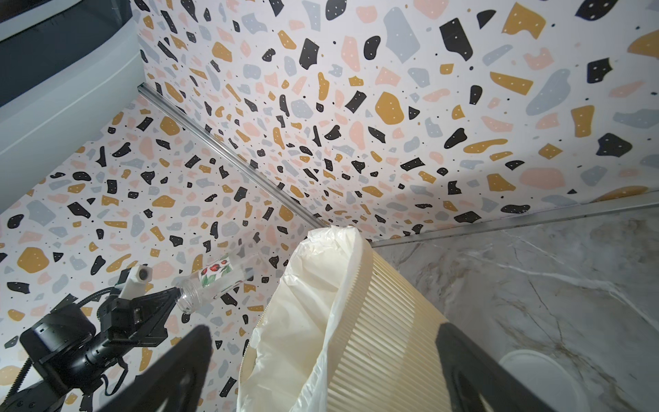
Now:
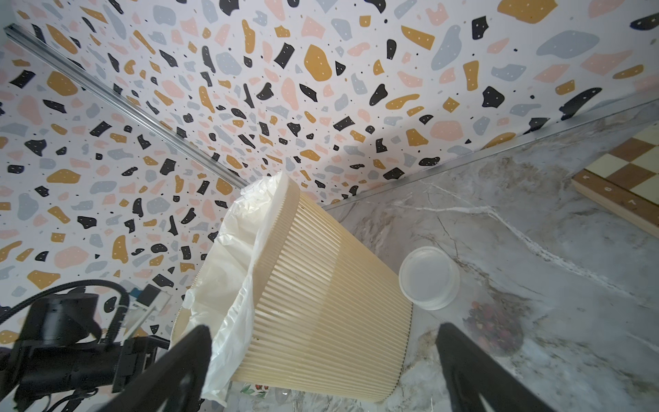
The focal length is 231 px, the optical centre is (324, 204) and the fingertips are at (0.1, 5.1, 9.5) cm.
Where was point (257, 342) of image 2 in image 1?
out of view
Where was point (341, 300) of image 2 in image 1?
[412, 379]
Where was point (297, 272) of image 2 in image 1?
[369, 347]
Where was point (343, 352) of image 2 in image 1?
out of view
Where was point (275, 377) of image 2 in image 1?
out of view
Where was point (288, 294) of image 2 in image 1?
[360, 372]
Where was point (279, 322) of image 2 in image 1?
[350, 403]
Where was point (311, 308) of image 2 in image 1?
[382, 389]
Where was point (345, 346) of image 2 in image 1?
out of view
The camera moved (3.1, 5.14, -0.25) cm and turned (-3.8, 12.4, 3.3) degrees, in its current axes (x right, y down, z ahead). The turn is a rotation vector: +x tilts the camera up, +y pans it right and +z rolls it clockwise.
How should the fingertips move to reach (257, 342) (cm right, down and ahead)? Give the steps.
Match in image 1: out of view, so can't triangulate
Depth ≈ 22.8 cm
Right of the camera ≈ -6.6 cm
Down from the camera ≈ 12.7 cm
Offset = (right, down, depth) − fingertips = (-6.6, 12.7, 22.8) − (0.1, 5.1, 9.5) = (-6.7, 7.6, 13.3) cm
Between the fingers? no
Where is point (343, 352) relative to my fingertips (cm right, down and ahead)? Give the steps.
Match in image 1: out of view, so can't triangulate
Depth ≈ 29.7 cm
Right of the camera ≈ 2.4 cm
Down from the camera ≈ 17.7 cm
Offset = (right, down, depth) − fingertips = (2.4, 17.7, 29.7) − (0.1, 5.1, 9.5) = (2.3, 12.6, 20.2) cm
Between the fingers? no
